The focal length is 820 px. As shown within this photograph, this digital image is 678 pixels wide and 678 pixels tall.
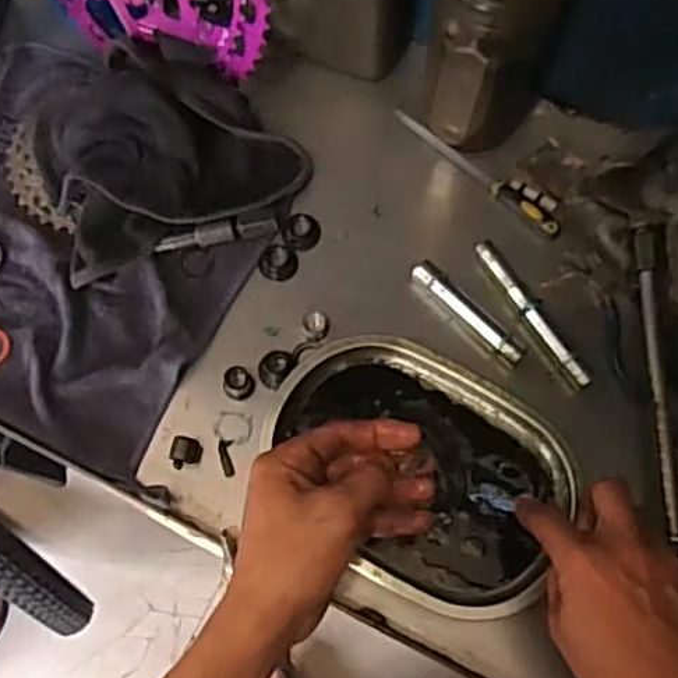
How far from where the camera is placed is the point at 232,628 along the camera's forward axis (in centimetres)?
40.9

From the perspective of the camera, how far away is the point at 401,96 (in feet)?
2.269

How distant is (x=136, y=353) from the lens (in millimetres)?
603

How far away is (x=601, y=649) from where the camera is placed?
1.419 feet

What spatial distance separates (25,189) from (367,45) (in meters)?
0.284

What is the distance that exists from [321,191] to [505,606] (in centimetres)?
36.2

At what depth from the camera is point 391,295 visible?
2.062 feet

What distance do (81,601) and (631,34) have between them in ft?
2.948

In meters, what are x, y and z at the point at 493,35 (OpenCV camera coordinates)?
(0.098, -0.190, 0.529)

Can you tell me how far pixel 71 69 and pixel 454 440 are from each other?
43.6 cm

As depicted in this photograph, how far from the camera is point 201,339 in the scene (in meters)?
0.605

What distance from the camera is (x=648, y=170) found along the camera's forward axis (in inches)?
23.76

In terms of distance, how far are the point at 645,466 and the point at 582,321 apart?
116 millimetres

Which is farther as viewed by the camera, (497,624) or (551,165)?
(551,165)

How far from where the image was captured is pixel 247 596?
0.418 m

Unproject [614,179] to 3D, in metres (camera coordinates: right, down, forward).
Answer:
(0.206, -0.117, 0.619)

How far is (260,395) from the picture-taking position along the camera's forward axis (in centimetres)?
60.4

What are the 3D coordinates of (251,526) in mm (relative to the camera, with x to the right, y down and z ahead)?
(-46, 102, 438)

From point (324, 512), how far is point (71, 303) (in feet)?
0.928

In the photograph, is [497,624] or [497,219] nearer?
[497,624]
